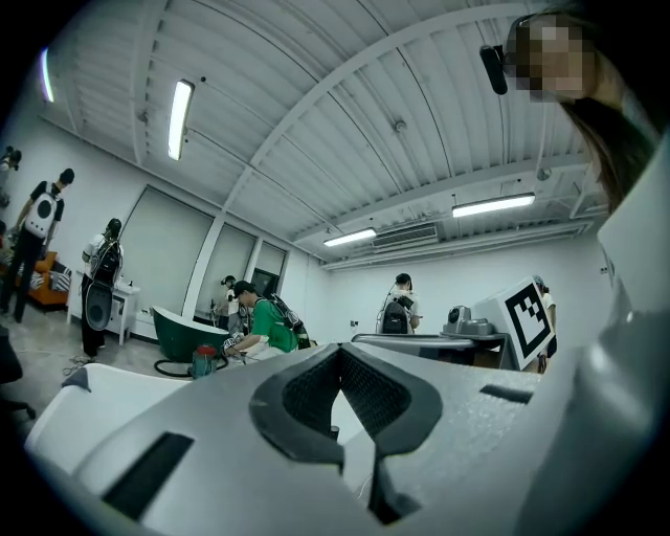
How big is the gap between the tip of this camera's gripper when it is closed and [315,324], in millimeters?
4445

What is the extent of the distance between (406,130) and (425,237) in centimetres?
192.6

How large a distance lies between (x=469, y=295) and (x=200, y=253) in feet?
17.275

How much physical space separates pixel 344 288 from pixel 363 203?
2.477 metres

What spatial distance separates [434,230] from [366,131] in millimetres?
2016

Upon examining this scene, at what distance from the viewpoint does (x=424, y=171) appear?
5.711ft

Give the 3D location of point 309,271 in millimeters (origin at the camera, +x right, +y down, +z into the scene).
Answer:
(-745, 144, 4329)

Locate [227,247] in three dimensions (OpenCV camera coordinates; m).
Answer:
(-2.335, -0.407, 3.005)

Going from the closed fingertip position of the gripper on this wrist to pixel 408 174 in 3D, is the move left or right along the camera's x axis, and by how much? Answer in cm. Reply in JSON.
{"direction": "right", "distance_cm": 96.5}

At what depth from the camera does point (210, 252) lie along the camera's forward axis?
263.5 cm

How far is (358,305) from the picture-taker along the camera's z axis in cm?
396.6

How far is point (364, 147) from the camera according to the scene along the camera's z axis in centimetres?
158.9

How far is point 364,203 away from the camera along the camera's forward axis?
2.538 m

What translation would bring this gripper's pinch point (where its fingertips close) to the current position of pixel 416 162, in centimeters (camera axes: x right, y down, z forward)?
(99.5, -135.9, 154.5)

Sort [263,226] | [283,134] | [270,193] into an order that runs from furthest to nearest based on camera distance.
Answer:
[263,226], [270,193], [283,134]

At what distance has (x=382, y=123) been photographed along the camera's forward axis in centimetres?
127.9

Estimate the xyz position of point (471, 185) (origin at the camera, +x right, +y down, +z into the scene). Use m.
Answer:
(1.740, -1.040, 1.532)

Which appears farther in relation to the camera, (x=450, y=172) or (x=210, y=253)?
(x=210, y=253)

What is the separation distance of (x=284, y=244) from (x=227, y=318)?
2197 millimetres

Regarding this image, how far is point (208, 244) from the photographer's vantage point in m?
2.613

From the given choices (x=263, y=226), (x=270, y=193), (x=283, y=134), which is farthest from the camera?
(x=263, y=226)

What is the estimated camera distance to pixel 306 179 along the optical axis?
2177 mm

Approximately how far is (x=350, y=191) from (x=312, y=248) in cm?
220.8

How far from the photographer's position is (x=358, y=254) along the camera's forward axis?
4.136 meters

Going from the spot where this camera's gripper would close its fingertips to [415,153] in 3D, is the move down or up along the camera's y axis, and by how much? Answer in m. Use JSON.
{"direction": "up", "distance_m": 1.406}

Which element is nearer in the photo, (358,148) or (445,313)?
(358,148)
